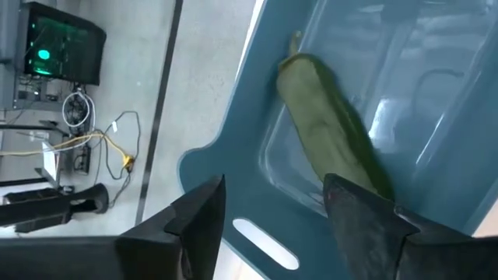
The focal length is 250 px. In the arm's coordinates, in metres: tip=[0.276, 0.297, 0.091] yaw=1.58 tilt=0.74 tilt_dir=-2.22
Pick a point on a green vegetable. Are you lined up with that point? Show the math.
Green vegetable: at (334, 144)
Going straight down, the gripper lands at: (338, 176)
Error right in the picture ≈ 0.007 m
Error up in the picture ≈ 0.022 m
Picture right, in the arm's axes = (cos(yaw), sin(yaw)) = (cos(1.58), sin(1.58)) = (-0.009, 1.000)
Picture up, in the arm's axes = (-sin(yaw), cos(yaw)) = (-1.000, -0.009)
Move = error right · picture right + error up · picture up = 0.007 · (-0.009, 1.000) + 0.022 · (-1.000, -0.009) = (-0.022, 0.007) m
New position = tip + move = (0.276, 0.297) + (-0.022, 0.007) = (0.254, 0.304) m
Length of the move = √((-0.022)² + 0.007²) = 0.023 m
Lined up (within 0.02 m)? 0.023 ≥ 0.02, so no
